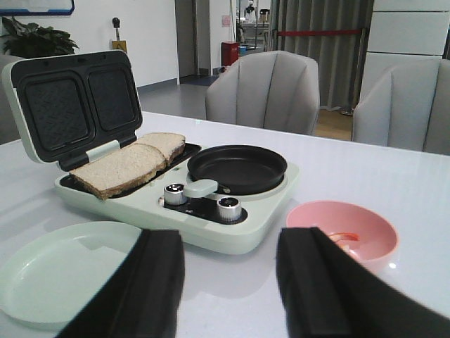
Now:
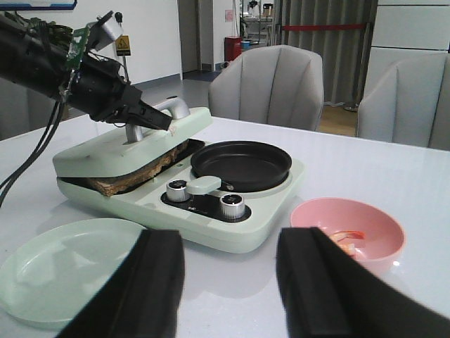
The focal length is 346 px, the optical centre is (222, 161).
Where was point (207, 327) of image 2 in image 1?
[203, 327]
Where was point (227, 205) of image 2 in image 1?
[224, 207]
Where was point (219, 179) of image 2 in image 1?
[216, 183]
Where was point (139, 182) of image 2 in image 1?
[134, 186]
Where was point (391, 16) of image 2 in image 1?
[386, 22]
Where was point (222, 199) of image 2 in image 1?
[219, 202]
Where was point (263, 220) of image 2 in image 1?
[259, 222]
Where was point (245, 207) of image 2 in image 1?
[242, 209]
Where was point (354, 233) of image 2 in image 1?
[348, 235]
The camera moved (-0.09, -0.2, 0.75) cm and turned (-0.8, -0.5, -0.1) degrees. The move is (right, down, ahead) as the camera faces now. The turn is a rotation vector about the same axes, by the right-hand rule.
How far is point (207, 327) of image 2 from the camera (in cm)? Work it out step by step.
In image 1: (203, 327)
Lens distortion: small
Corrected for the turn = (203, 327) rotated by (0.8, 0.5, 0.1) degrees = (206, 321)
Parallax in y = 321 - 327 = -6 px, too small to triangulate
Depth by eye ≈ 36.0 cm
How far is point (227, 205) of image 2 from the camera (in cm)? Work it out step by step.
In image 1: (224, 207)
Lens distortion: small
Corrected for the turn = (224, 207) rotated by (0.8, 0.5, 0.1) degrees = (227, 202)
Parallax in y = 202 - 205 = -3 px, too small to triangulate
Depth by eye ≈ 43.1 cm
